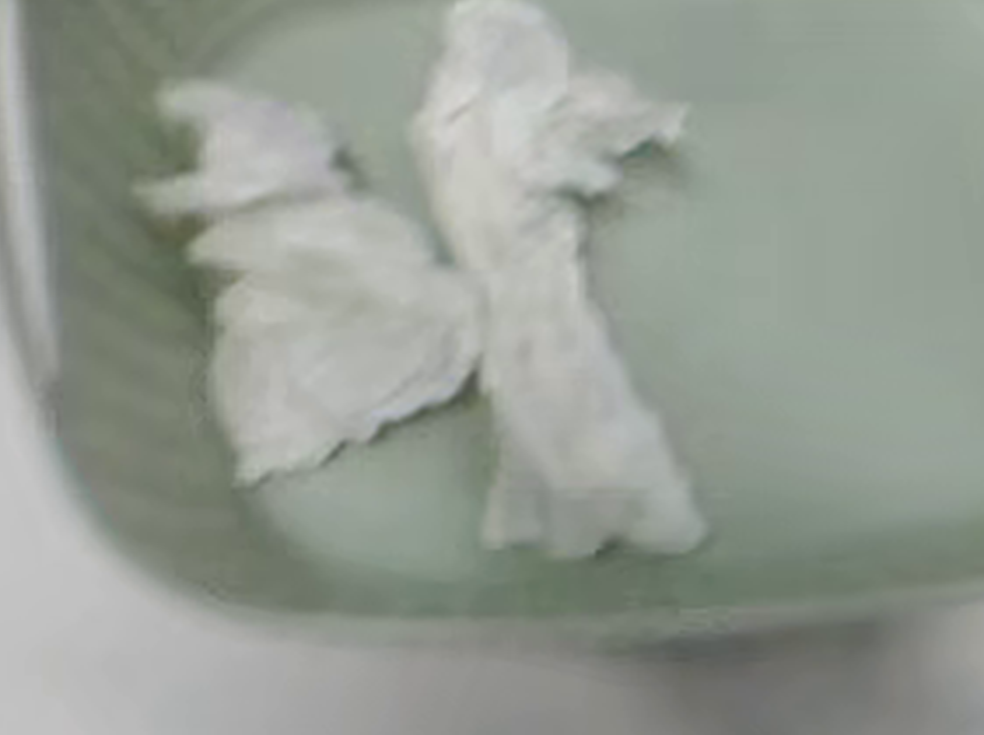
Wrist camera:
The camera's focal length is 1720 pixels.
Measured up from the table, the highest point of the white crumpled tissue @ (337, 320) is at 1.8 cm.
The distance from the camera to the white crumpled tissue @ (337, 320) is 33.7 cm.
